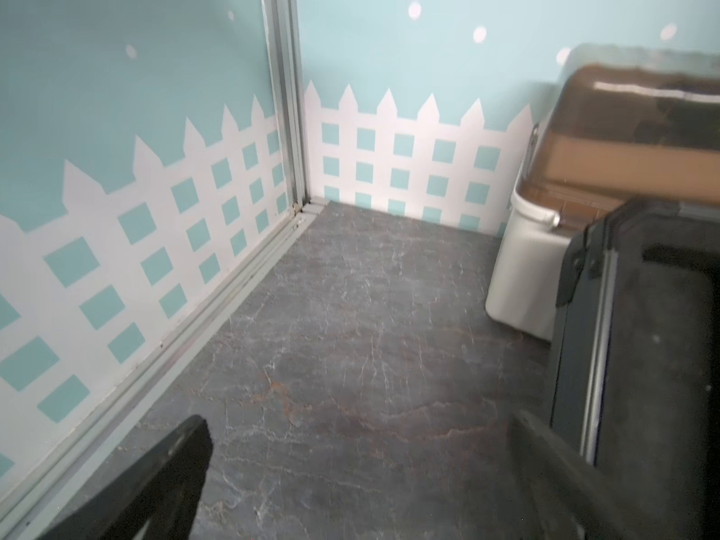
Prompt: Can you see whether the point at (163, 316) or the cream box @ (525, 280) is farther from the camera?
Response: The point at (163, 316)

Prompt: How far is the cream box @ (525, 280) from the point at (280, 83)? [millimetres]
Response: 394 millimetres

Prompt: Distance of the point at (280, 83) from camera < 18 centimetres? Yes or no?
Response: No

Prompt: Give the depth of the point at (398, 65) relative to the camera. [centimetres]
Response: 39.6 centimetres

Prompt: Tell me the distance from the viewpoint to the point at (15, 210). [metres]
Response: 0.200 metres

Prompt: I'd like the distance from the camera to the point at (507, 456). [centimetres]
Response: 22.7 centimetres

